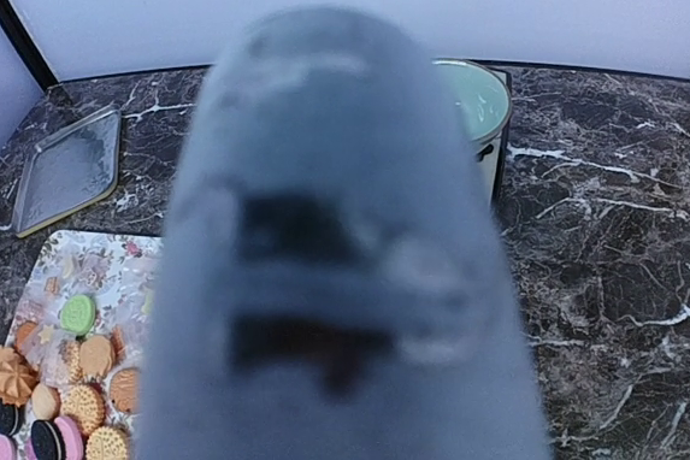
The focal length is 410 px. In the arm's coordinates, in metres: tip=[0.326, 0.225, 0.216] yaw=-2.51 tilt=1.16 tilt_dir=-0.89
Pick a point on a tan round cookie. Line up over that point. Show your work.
Tan round cookie: pixel (82, 405)
Spot straight below the gripper: (401, 437)
Error right in the picture ≈ -0.269 m
Error up in the picture ≈ -0.007 m, ignoring height (the point only appears above the landing spot because of the viewpoint)
Picture right, in the arm's axes = (cos(yaw), sin(yaw)) = (cos(-2.51), sin(-2.51)) = (-0.807, -0.590)
Picture up, in the arm's axes = (-sin(yaw), cos(yaw)) = (0.590, -0.807)
Move = error right · picture right + error up · picture up = -0.269 · (-0.807, -0.590) + (-0.007) · (0.590, -0.807) = (0.213, 0.164) m
Goal = tip + move = (0.326, 0.225) + (0.213, 0.164) = (0.539, 0.389) m
Length of the move = √(0.213² + 0.164²) = 0.269 m
Already lined up (within 0.02 m)? 0.269 ≥ 0.02, so no
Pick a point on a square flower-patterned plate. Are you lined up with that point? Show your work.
Square flower-patterned plate: pixel (104, 266)
Spot straight below the gripper: (401, 437)
Error right in the picture ≈ -0.298 m
Error up in the picture ≈ 0.139 m
Picture right, in the arm's axes = (cos(yaw), sin(yaw)) = (cos(-2.51), sin(-2.51)) = (-0.807, -0.590)
Picture up, in the arm's axes = (-sin(yaw), cos(yaw)) = (0.590, -0.807)
Move = error right · picture right + error up · picture up = -0.298 · (-0.807, -0.590) + 0.139 · (0.590, -0.807) = (0.322, 0.064) m
Goal = tip + move = (0.326, 0.225) + (0.322, 0.064) = (0.648, 0.289) m
Length of the move = √(0.322² + 0.064²) = 0.328 m
Lined up (within 0.02 m)? 0.328 ≥ 0.02, so no
